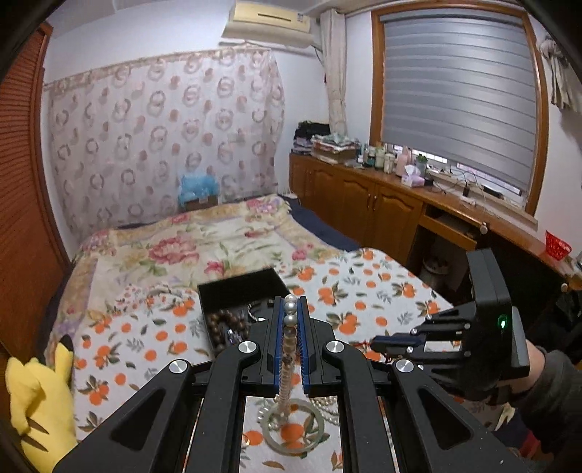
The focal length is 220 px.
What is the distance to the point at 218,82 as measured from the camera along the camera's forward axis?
1.522 meters

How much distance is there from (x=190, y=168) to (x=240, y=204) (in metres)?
0.808

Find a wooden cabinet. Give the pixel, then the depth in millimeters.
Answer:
(367, 197), 1529 millimeters

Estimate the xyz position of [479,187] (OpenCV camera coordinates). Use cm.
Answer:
(128.3, -41.3, 108.0)

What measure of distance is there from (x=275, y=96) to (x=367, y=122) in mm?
915

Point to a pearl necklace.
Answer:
[290,320]

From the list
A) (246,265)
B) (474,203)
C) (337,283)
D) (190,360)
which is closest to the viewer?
(190,360)

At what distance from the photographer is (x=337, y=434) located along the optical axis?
19.0 cm

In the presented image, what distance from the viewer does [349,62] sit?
1602 mm

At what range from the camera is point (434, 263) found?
1.424 metres

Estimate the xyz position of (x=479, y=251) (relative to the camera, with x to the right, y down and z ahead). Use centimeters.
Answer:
(16.8, 0.3, 14.7)

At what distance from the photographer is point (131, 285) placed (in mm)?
748

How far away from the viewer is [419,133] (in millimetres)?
1413

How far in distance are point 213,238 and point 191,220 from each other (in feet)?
0.955

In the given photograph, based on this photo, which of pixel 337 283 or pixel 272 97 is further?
pixel 272 97

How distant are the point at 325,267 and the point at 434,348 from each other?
0.272 metres

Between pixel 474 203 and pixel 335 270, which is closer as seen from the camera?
pixel 335 270

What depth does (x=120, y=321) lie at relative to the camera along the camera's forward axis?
0.298 meters

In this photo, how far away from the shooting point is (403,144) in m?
1.594

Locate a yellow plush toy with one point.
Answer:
[40, 397]
